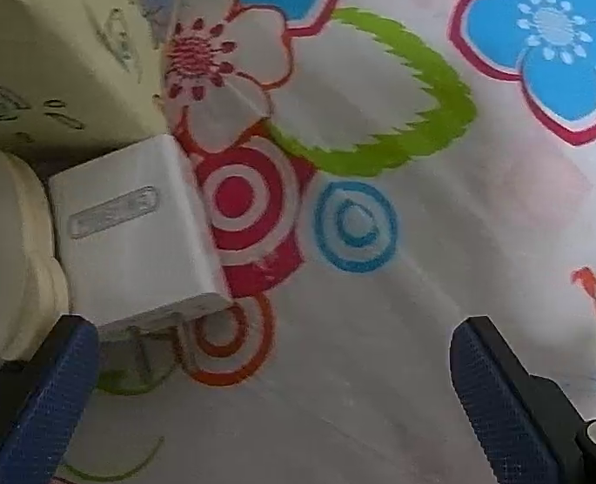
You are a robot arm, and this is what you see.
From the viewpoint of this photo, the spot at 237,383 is 14.5 cm away.
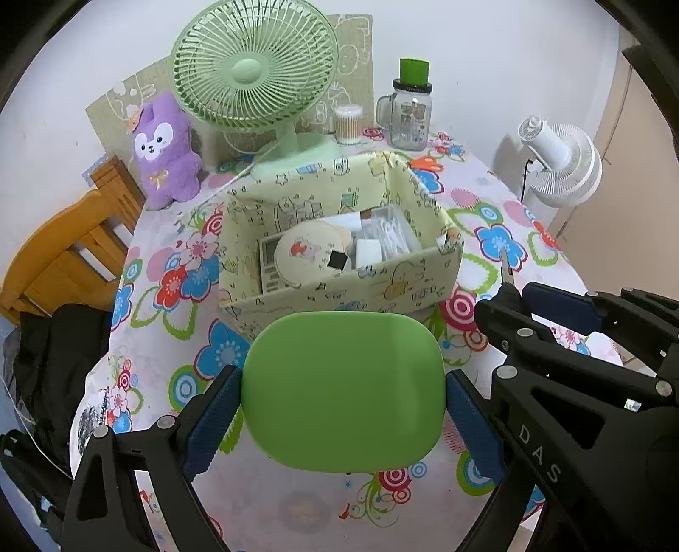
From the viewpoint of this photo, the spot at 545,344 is 7.3 cm away.
